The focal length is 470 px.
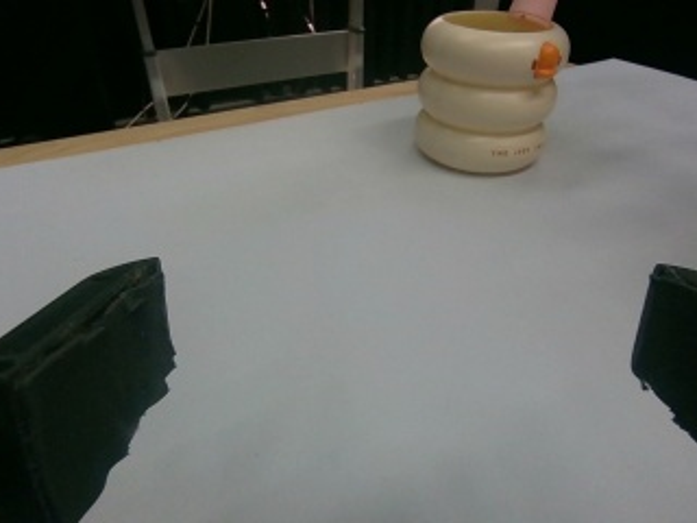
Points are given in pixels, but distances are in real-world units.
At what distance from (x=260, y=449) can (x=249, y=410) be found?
0.019 meters

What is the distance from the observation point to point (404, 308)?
0.790ft

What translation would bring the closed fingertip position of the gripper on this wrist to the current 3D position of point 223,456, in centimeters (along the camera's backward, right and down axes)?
(-6.3, -5.8, 6.5)

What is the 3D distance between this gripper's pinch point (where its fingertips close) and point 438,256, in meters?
0.168

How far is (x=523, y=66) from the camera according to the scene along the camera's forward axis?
0.994ft

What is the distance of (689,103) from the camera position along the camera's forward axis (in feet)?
1.609

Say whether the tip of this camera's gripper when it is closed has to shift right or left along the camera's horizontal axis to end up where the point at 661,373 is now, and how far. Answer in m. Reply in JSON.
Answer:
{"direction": "right", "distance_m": 0.042}

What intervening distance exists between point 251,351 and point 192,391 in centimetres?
3.0

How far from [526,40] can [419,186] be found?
11.6 cm

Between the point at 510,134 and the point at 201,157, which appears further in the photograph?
the point at 201,157

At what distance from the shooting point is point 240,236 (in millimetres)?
291

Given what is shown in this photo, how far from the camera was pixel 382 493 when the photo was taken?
0.165m

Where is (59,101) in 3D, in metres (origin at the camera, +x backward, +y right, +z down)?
(-1.549, -0.940, -0.522)

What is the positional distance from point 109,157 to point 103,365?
0.358 m

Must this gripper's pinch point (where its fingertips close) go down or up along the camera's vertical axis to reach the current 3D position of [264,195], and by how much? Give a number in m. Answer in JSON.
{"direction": "up", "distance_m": 0.054}

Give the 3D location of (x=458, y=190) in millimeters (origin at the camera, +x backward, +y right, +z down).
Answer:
(-339, 79, -51)

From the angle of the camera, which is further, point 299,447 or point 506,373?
point 506,373

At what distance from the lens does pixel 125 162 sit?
14.64 inches

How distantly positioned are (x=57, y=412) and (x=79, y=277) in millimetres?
225

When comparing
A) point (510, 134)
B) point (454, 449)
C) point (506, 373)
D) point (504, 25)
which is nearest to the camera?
point (454, 449)

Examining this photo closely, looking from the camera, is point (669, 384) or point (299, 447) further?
point (299, 447)

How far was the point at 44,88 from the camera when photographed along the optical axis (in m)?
1.533

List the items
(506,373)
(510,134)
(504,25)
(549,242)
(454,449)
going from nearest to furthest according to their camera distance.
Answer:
(454,449) → (506,373) → (549,242) → (510,134) → (504,25)

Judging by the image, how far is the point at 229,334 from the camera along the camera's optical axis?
0.740 ft

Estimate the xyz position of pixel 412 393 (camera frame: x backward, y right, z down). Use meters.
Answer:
(-0.199, 0.027, 0.056)

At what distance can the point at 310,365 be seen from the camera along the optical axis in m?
0.211

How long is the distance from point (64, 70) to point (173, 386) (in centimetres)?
164.6
